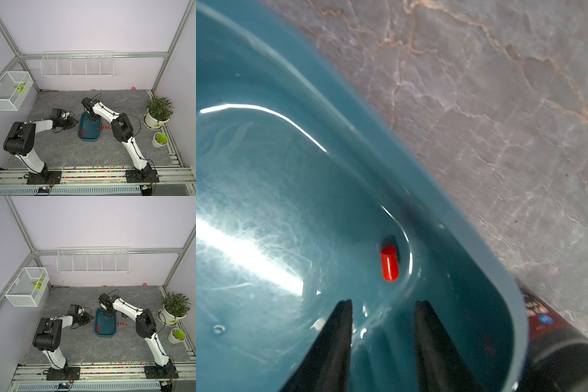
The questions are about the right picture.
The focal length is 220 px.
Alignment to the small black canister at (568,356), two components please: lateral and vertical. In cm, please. right 9.7 cm; down 3.5 cm
